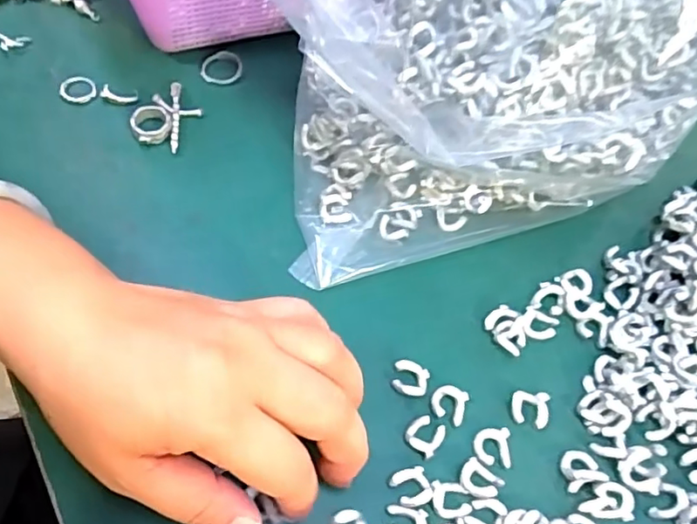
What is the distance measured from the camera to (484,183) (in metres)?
0.301

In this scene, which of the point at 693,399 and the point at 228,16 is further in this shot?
the point at 228,16

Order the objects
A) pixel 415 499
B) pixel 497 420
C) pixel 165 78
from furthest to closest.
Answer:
pixel 165 78
pixel 497 420
pixel 415 499

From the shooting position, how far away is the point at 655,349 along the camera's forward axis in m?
0.281

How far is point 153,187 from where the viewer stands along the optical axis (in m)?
0.298

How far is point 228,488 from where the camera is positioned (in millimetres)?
197

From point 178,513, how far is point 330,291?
0.124 m

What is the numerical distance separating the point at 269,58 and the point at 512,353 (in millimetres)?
221

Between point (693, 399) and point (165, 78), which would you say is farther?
point (165, 78)

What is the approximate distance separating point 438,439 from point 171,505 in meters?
0.115

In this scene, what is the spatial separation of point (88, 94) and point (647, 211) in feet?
1.017

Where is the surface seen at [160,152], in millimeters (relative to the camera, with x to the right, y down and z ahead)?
(-104, -60, 310)

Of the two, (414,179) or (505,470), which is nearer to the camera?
(505,470)

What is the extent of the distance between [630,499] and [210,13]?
1.045ft

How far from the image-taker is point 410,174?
31.3 cm

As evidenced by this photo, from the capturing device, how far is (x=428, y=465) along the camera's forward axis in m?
0.240

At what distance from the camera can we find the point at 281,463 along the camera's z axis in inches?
7.33

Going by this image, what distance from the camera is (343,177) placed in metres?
0.307

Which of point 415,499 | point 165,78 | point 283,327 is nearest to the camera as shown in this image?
point 283,327

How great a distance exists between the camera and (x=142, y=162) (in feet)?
1.004

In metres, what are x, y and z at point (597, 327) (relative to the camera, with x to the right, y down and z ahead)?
(0.114, 0.031, 0.285)

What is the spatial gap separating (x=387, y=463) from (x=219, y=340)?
0.097 m

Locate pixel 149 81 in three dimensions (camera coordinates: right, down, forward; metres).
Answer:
(-0.115, -0.104, 0.329)
